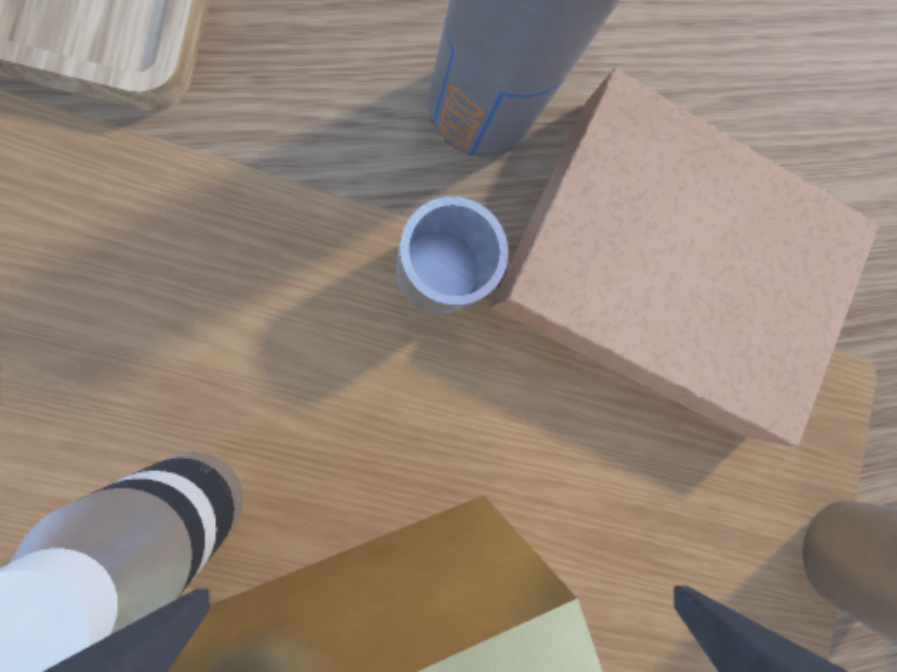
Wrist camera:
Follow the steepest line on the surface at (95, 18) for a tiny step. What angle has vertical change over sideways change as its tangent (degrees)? About 0°
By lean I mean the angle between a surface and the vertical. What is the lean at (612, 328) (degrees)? About 90°
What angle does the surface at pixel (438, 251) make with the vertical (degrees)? About 90°
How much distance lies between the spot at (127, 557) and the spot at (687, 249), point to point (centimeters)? About 23.8 cm
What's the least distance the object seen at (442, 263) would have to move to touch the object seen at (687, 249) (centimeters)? About 0.8 cm
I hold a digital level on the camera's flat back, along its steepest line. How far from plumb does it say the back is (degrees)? About 80°
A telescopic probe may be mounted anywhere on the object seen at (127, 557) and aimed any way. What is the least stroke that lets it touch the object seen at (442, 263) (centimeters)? About 10.8 cm
